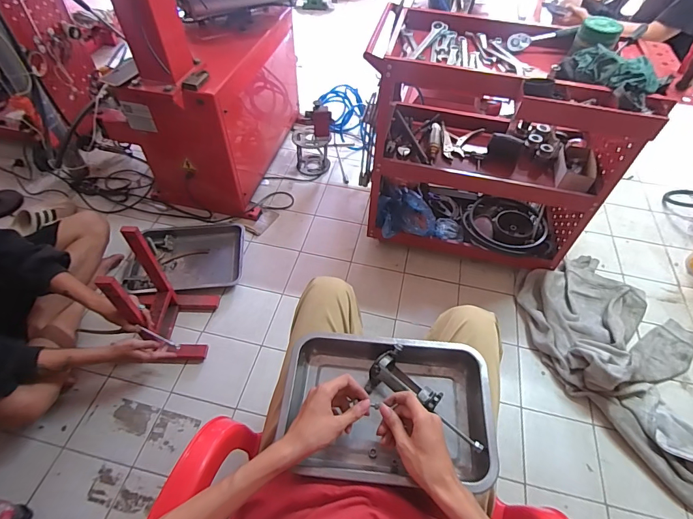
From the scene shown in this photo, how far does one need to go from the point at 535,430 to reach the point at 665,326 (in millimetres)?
715

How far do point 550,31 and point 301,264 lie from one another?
3.654 ft

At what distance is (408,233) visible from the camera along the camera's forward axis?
1434mm

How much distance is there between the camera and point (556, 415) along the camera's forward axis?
1.187m

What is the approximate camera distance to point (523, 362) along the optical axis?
1286 millimetres

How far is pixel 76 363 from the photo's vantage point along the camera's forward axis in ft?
3.442

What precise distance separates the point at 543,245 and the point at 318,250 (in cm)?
87.6

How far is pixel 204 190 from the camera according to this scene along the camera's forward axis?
1.636 m

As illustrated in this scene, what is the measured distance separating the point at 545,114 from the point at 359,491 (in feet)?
4.503

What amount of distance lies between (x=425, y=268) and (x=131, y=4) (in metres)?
1.251

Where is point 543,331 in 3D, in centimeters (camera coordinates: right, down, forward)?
(67.5, 24.6, 131.4)

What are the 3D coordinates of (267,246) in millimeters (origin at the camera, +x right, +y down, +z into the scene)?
(-323, -55, 1578)

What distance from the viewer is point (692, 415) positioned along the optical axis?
119.4 centimetres

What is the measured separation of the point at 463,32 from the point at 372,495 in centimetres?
127.4

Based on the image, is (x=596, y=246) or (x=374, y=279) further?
(x=596, y=246)

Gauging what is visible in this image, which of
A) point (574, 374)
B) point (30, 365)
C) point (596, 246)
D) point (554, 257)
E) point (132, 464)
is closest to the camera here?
point (30, 365)

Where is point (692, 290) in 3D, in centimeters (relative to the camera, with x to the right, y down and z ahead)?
(139.6, 12.5, 155.3)

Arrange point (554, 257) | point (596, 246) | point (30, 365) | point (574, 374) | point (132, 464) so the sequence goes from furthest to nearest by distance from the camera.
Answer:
point (596, 246)
point (554, 257)
point (574, 374)
point (132, 464)
point (30, 365)

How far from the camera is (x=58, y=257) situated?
1124 millimetres

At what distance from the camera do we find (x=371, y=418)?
0.651 meters

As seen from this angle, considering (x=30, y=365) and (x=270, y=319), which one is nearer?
(x=30, y=365)

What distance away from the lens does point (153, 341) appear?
113.0 centimetres
